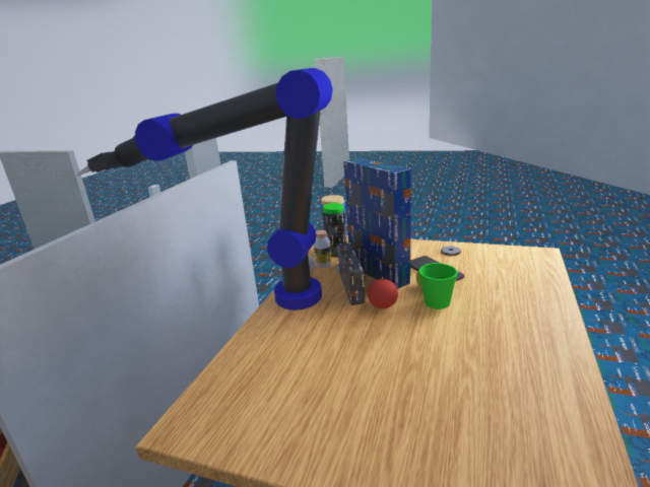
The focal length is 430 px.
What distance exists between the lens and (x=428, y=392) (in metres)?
0.760

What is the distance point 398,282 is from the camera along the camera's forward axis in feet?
3.577

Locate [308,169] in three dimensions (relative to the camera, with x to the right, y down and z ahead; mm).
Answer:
(-36, -158, 923)

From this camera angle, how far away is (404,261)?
1.079 meters

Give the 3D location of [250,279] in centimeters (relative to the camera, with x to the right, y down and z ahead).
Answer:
(-28.4, 13.7, 164.0)

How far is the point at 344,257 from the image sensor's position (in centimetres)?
108.9

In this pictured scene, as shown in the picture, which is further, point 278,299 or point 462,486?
point 278,299

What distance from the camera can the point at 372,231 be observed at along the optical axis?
3.622 feet

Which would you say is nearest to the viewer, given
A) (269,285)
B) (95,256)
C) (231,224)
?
(95,256)

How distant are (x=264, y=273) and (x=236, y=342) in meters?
1.692

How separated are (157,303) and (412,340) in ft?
2.265

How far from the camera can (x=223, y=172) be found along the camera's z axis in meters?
1.424

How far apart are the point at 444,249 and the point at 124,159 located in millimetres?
890

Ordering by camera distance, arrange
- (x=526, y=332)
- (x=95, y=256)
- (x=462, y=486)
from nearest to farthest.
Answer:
1. (x=462, y=486)
2. (x=526, y=332)
3. (x=95, y=256)

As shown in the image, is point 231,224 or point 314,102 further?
point 231,224

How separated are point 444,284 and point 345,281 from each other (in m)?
0.245

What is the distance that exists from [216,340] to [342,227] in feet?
1.930

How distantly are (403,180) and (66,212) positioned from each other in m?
2.178

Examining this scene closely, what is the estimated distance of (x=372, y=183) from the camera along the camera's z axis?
104.8 centimetres

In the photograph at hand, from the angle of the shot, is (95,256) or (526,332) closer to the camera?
(526,332)

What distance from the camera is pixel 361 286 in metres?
1.024

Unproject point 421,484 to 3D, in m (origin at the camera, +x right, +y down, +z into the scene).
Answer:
(0.135, 0.335, 0.599)

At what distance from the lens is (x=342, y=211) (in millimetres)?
1259
